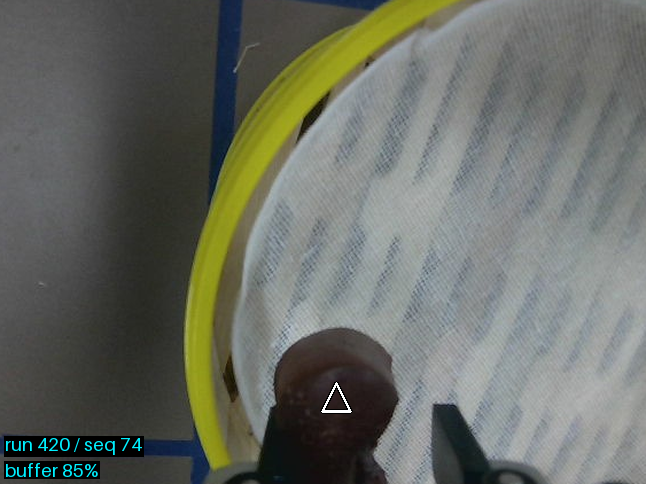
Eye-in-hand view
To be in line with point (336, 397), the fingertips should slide 0.8 cm left.
